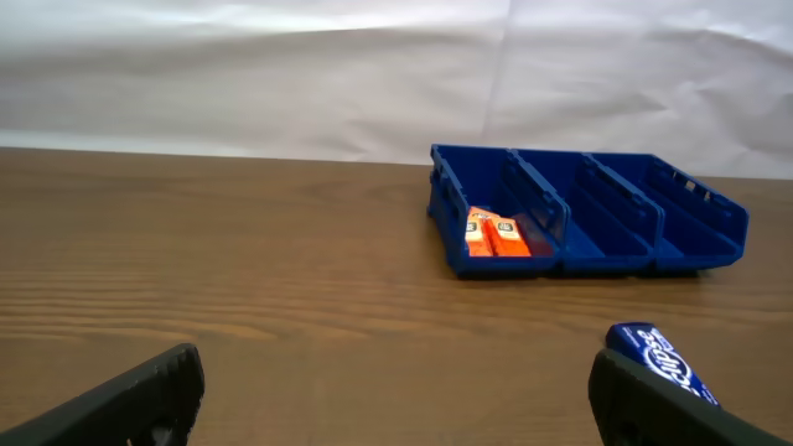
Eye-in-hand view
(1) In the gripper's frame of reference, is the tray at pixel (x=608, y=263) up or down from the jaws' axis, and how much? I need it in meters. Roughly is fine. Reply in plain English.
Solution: The TCP, moving up or down in gripper coordinates to center on the tray at pixel (x=608, y=263), needs to go 0.13 m down.
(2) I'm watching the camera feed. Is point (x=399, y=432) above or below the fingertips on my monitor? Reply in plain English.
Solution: In the photo, point (x=399, y=432) is below the fingertips.
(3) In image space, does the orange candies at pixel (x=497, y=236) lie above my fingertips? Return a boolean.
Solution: True.
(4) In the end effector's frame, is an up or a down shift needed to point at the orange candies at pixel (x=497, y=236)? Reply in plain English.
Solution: In the tool frame, the vertical direction toward the orange candies at pixel (x=497, y=236) is down.
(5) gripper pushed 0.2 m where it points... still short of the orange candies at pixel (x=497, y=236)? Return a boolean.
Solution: True
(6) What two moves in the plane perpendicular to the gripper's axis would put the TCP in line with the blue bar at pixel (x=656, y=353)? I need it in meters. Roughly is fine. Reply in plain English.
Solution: In the gripper frame, pointing the fingers straight at the blue bar at pixel (x=656, y=353) calls for a shift of 0.19 m right and 0.14 m down.
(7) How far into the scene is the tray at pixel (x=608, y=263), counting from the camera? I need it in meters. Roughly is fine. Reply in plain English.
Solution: Looking through the camera, the tray at pixel (x=608, y=263) is about 0.39 m away.
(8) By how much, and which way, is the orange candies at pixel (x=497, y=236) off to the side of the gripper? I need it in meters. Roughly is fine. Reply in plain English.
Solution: I need to move sideways to line up with the orange candies at pixel (x=497, y=236), and the move is 0.09 m right.
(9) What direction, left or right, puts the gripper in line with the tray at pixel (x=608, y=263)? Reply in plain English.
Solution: The side of the gripper that the tray at pixel (x=608, y=263) is on is the right.
